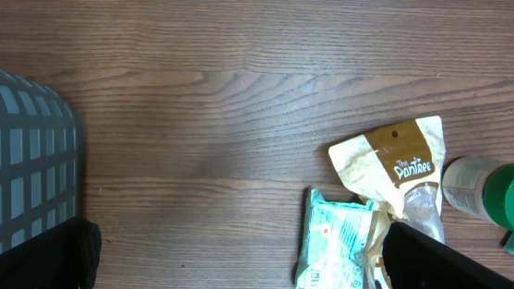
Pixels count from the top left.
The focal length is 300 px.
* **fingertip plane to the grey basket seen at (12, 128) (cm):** 11
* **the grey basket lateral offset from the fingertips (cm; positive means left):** +15
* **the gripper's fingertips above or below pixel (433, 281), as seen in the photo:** above
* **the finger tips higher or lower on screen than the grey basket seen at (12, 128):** lower
